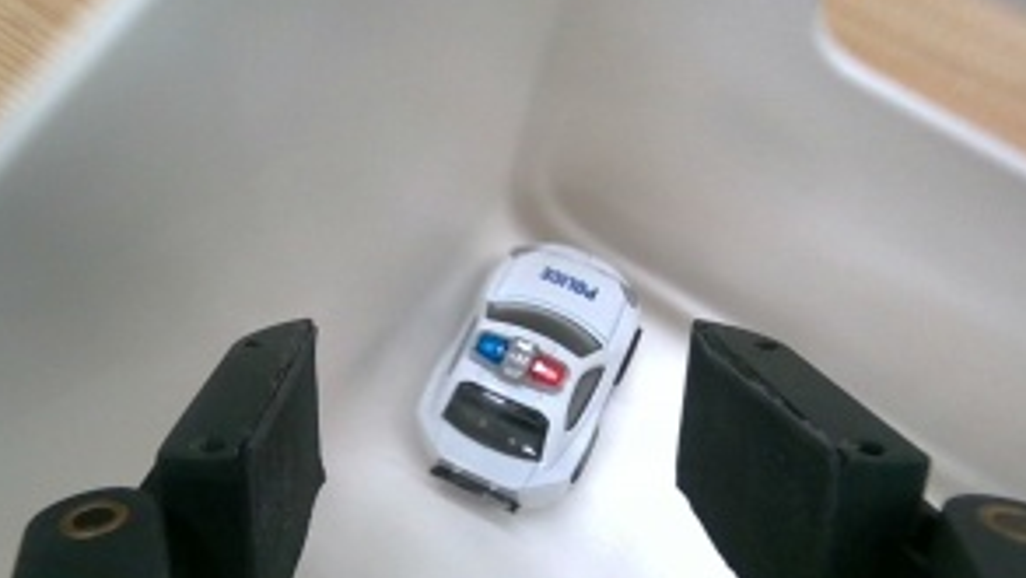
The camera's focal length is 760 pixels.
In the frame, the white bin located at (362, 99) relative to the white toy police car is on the left.
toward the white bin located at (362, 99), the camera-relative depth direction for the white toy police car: closer
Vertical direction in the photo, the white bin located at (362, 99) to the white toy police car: down.
